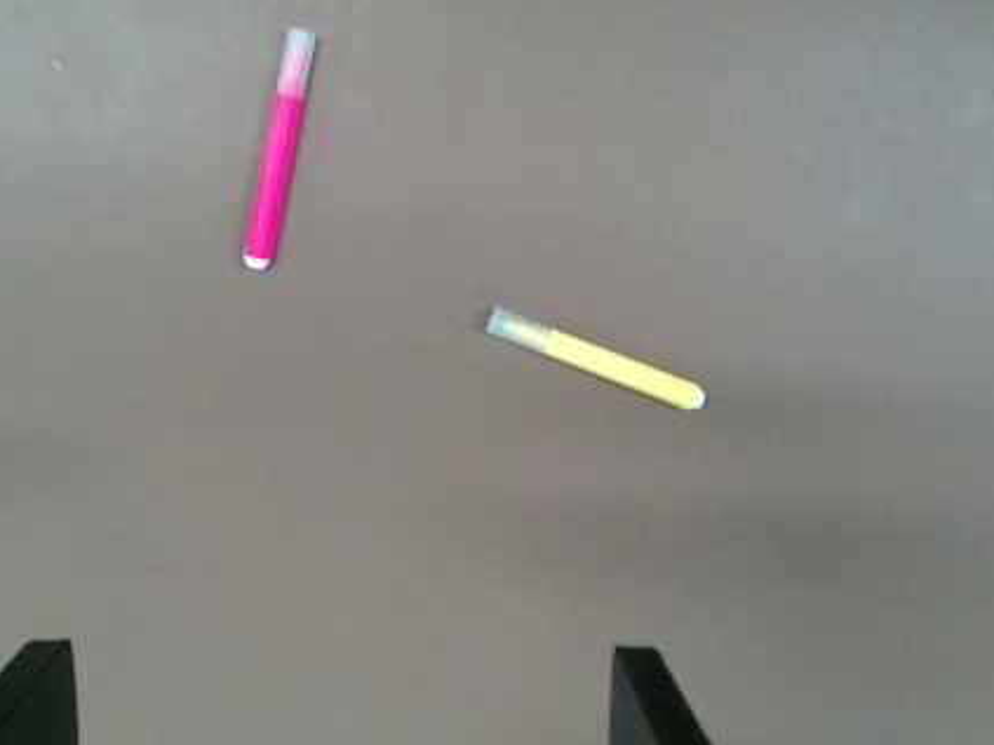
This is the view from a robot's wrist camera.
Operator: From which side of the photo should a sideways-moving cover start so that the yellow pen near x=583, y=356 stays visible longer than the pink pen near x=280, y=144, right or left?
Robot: left
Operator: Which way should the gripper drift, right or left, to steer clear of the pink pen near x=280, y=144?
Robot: right
